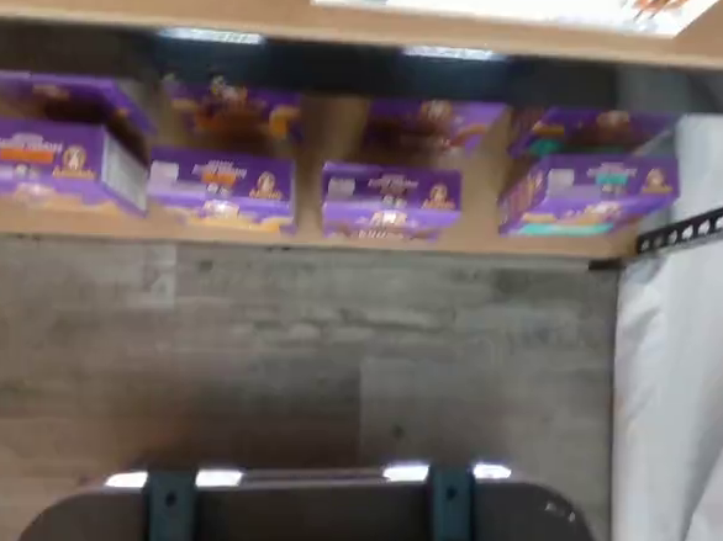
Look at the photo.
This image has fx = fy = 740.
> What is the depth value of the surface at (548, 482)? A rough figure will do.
Roughly 100 centimeters.
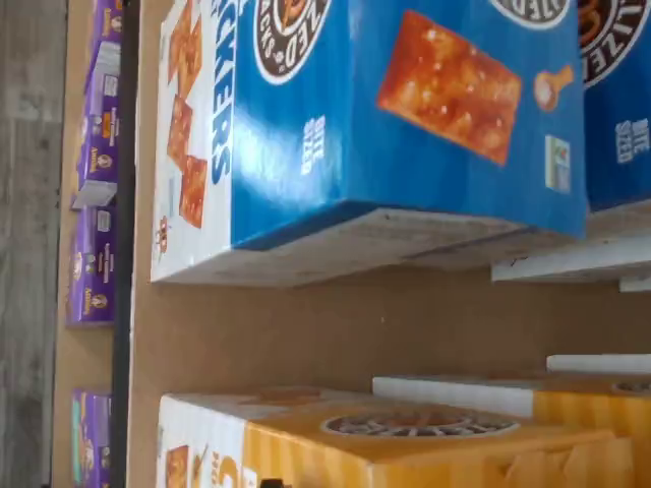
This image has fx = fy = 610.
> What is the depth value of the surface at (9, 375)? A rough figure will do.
Roughly 92 centimeters.
